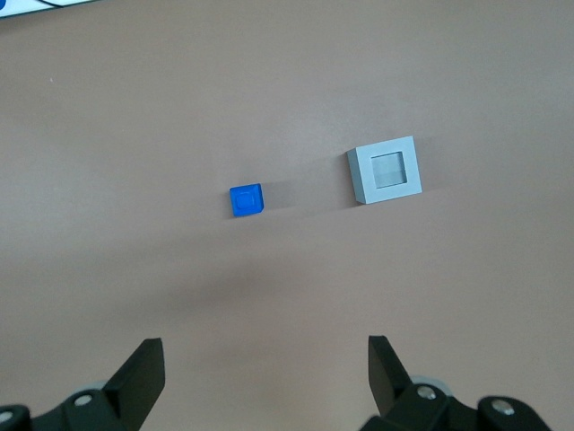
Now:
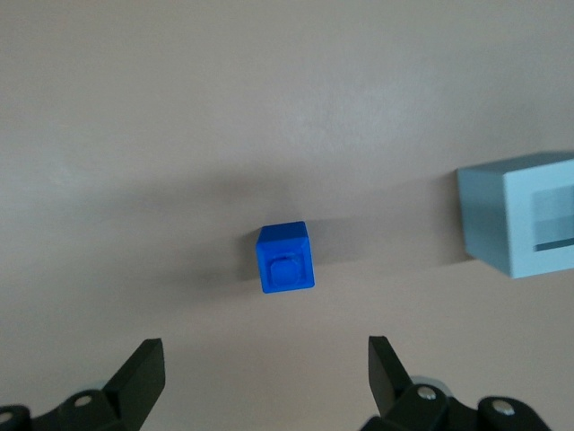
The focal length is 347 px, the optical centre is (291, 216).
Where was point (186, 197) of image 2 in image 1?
[191, 170]
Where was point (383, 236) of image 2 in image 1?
[307, 191]
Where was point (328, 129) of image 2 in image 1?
[272, 130]
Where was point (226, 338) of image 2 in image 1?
[215, 257]
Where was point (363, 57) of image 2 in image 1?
[290, 91]
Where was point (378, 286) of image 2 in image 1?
[306, 222]
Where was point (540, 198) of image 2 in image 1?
[378, 161]
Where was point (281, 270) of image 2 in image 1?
[242, 200]
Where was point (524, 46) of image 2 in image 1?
[378, 83]
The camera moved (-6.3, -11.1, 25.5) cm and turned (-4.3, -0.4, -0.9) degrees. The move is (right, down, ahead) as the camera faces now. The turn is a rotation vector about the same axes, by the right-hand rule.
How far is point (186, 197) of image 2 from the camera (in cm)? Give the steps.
Match in image 1: (191, 170)
Lens distortion: small
Without the rotation = (191, 170) rotated by (4.3, 0.4, 0.9) degrees = (193, 142)
Disparity in y = 142 - 197 = -55 px
Pixels from centre = 142 - 216 = -74 px
Depth = (focal length * move down - pixels from centre * move ahead) / disparity = (347 * (-11.1) - (-74) * 25.5) / (-55) = (-3851.7 - (-1887)) / (-55) = -1964.7 / (-55) = 35.7 cm
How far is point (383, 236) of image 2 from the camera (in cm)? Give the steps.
Match in image 1: (307, 191)
Lens distortion: small
Without the rotation = (307, 191) rotated by (4.3, 0.4, 0.9) degrees = (310, 165)
Disparity in x = 310 - 383 = -73 px
Pixels from centre = 310 - 291 = 19 px
Depth = (focal length * move right - pixels from centre * move ahead) / disparity = (347 * (-6.3) - 19 * 25.5) / (-73) = (-2186.1 - 484.5) / (-73) = -2670.6 / (-73) = 36.6 cm
